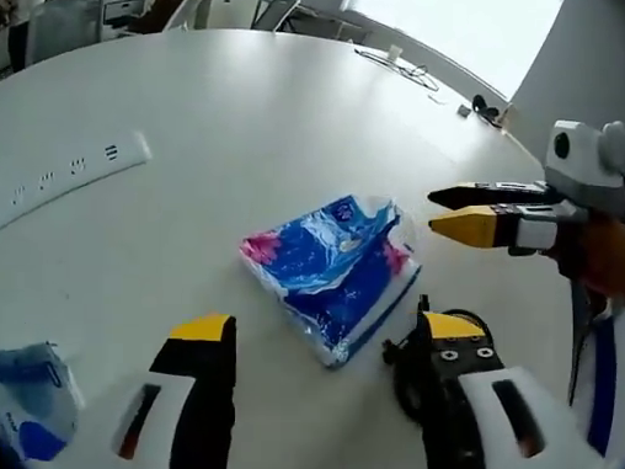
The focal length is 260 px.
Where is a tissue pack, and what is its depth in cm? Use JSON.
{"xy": [332, 273], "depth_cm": 17.5}
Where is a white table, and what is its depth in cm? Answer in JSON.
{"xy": [209, 144], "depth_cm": 26.2}
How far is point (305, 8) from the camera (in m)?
2.059
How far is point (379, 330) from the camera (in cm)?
18.2
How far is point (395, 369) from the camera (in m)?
0.159
